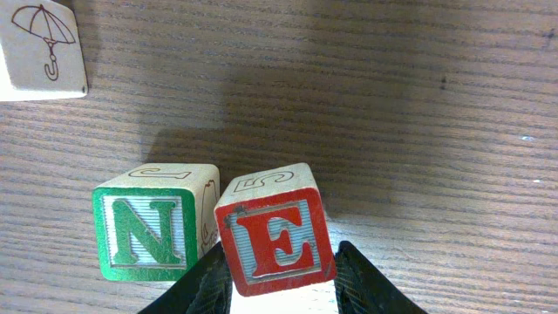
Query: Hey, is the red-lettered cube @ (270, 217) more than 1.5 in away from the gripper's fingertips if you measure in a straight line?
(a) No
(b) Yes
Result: (a) No
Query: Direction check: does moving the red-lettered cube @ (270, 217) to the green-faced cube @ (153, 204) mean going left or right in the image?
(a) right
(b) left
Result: (b) left
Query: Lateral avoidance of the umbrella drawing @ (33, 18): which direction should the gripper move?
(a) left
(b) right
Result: (b) right
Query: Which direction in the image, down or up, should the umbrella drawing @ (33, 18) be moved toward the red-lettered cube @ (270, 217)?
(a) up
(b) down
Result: (b) down
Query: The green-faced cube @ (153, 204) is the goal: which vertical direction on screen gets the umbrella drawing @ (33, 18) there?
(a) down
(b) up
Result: (a) down
